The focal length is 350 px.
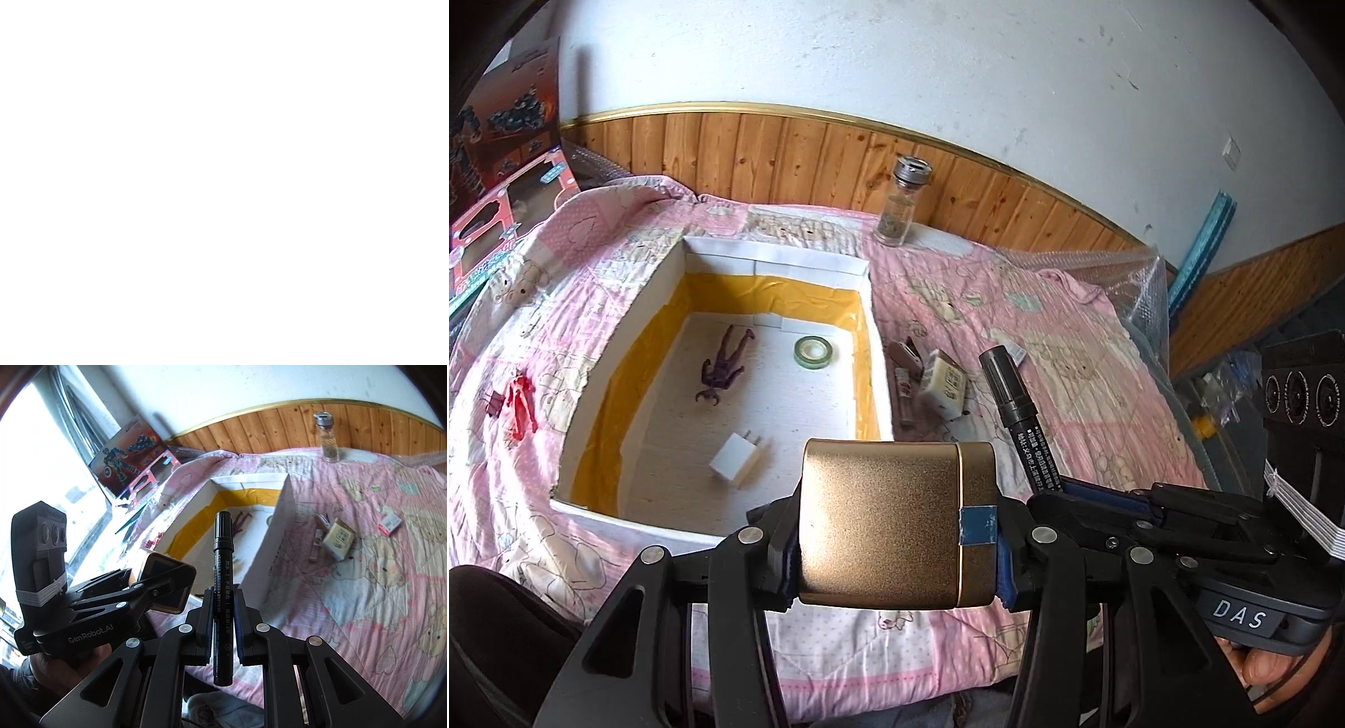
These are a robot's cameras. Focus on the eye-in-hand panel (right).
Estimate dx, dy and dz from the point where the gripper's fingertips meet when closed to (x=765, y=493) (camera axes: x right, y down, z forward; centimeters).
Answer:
(-12.0, 7.0, 15.8)

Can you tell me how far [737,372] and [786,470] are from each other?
4.90 inches

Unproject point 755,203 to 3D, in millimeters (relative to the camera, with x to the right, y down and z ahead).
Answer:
(-313, -392, 646)

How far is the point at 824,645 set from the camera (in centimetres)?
20.9

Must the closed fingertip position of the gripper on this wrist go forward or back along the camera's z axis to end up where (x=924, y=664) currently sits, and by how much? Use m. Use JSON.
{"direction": "forward", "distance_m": 0.089}

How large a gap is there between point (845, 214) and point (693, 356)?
0.484 metres

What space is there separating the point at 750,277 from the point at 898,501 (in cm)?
35.8

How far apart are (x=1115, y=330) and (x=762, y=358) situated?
0.837 metres

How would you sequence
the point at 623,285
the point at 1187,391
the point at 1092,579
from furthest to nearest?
1. the point at 1187,391
2. the point at 623,285
3. the point at 1092,579

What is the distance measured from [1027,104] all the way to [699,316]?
74.3 cm

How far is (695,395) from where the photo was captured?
0.325 metres

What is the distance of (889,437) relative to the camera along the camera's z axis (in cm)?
22.9

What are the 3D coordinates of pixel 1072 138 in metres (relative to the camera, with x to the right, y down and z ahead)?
(0.402, -0.553, 0.569)

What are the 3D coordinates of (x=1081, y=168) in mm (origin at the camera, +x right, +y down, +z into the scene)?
(444, -508, 628)

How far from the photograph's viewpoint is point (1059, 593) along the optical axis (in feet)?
0.186

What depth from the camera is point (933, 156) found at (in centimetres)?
61.0

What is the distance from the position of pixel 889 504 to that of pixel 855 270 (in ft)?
1.094

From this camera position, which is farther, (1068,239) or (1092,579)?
(1068,239)

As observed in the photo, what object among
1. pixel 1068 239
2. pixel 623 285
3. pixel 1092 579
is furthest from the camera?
pixel 1068 239

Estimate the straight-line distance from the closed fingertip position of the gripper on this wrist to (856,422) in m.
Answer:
0.209

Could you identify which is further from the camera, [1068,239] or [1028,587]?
[1068,239]

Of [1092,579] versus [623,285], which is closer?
[1092,579]

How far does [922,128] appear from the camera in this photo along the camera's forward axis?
568 millimetres

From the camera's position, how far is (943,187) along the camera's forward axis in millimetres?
667

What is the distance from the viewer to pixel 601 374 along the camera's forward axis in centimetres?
18.8

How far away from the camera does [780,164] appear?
58.9 centimetres

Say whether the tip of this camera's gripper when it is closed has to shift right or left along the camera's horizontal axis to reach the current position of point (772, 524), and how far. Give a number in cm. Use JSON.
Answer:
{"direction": "left", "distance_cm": 3.3}
